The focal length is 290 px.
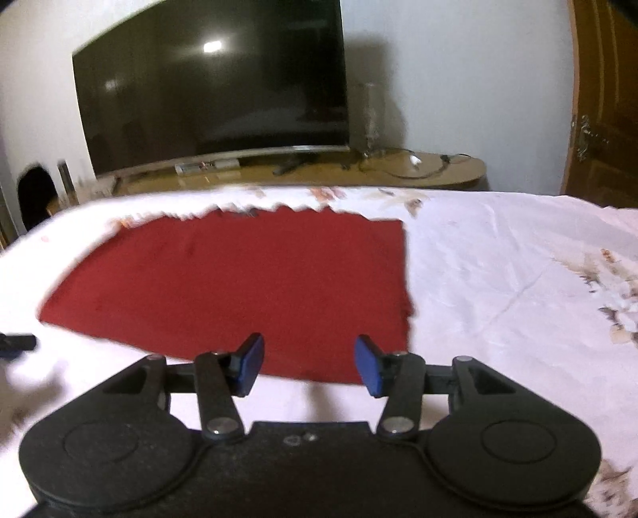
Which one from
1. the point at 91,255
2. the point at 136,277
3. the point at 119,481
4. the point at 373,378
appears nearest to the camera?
the point at 119,481

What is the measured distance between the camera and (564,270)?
265 millimetres

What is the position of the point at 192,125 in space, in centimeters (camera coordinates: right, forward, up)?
(-41.7, 89.2, 50.5)

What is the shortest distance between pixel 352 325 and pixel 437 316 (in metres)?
0.08

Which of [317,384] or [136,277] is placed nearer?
[317,384]

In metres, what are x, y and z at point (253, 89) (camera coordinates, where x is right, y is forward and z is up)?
(-0.184, 0.797, 0.566)

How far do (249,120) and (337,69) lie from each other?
0.33m

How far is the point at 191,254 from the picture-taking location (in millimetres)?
349

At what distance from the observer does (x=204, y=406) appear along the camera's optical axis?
0.06 m

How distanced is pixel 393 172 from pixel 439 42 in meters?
0.59

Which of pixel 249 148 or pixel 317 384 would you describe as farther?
pixel 249 148

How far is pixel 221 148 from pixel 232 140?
5.1 cm

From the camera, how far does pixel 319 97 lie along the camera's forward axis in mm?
786

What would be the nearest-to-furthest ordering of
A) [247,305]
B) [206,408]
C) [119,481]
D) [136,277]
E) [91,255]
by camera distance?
[119,481]
[206,408]
[247,305]
[136,277]
[91,255]

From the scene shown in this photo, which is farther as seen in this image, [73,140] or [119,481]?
[73,140]

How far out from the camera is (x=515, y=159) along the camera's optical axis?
0.93 meters

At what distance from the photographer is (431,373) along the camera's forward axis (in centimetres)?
8.6

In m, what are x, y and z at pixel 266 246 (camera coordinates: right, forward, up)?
(-0.053, 0.351, 0.027)

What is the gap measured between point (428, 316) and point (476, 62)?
109.2cm

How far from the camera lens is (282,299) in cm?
26.7

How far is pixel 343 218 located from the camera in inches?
15.35

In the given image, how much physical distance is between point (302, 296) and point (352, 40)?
104.8 cm

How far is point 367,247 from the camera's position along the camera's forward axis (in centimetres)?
32.8
